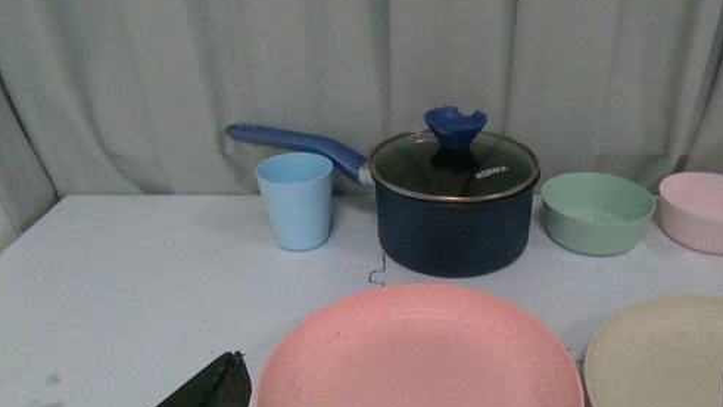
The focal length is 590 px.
<question>is the beige plate at x=703, y=388 on the gripper's right side
True or false?</question>
<answer>true</answer>
<question>Distance the end effector must still advance to come level with the beige plate at x=703, y=388?</question>
<answer>244 mm</answer>
<question>For the pink plate at x=420, y=404, what's the left/right correction for the gripper?</question>
<answer>left 10 mm</answer>
<question>Based on the wrist camera, what up or down move of the end effector aligns it with the beige plate at x=703, y=388?</question>
<answer>down 250 mm</answer>
